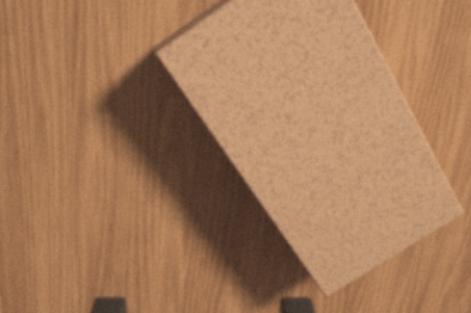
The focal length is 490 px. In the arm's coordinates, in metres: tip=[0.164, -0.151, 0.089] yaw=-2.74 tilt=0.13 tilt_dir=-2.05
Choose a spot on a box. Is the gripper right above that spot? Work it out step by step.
Box: pixel (312, 117)
Going straight down, the gripper lands at: (178, 149)
Error right in the picture ≈ 0.062 m
Error up in the picture ≈ 0.026 m
Picture right, in the arm's axes = (cos(yaw), sin(yaw)) = (cos(-2.74), sin(-2.74)) = (-0.920, -0.391)
Picture up, in the arm's axes = (-sin(yaw), cos(yaw)) = (0.391, -0.920)
Move = error right · picture right + error up · picture up = 0.062 · (-0.920, -0.391) + 0.026 · (0.391, -0.920) = (-0.047, -0.048) m
New position = tip + move = (0.164, -0.151) + (-0.047, -0.048) = (0.117, -0.199) m
Distance to move = √((-0.047)² + (-0.048)²) = 0.067 m
Lined up (within 0.02 m)? 0.067 ≥ 0.02, so no
